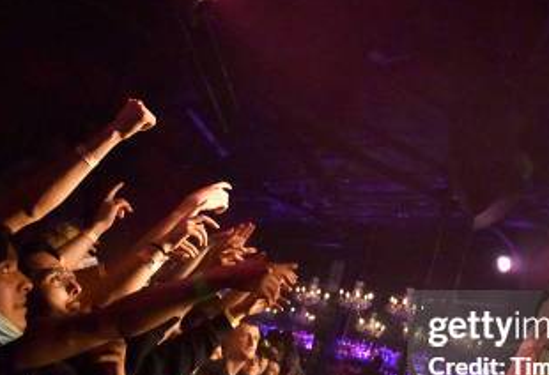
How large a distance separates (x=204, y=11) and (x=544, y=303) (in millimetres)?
4522

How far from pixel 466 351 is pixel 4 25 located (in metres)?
10.5

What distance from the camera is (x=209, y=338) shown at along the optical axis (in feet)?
11.0

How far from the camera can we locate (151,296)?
247 centimetres

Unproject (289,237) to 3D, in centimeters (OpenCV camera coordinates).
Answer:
(44, 144, 1844)

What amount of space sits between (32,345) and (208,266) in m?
1.91

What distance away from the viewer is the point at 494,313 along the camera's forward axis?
43.1 feet

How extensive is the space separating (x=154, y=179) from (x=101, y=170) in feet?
4.12

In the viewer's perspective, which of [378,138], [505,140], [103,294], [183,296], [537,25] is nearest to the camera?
[183,296]

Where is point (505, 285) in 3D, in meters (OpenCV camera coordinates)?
(5.11, 2.17, 14.11)

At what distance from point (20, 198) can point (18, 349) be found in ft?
3.21

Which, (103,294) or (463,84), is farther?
(463,84)

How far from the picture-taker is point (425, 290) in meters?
10.5

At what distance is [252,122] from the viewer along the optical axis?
1055 centimetres

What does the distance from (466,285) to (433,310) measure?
2745mm

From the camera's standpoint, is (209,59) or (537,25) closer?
(537,25)

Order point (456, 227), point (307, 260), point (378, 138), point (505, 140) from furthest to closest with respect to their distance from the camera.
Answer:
point (307, 260) → point (456, 227) → point (378, 138) → point (505, 140)

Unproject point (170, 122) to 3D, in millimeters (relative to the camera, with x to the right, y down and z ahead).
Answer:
(-1581, -983, 10218)

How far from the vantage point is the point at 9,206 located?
311 centimetres

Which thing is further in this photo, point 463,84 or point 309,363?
point 309,363

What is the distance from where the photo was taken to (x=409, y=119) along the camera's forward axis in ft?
32.4

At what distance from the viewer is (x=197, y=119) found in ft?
34.3

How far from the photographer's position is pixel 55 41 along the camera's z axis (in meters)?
6.71
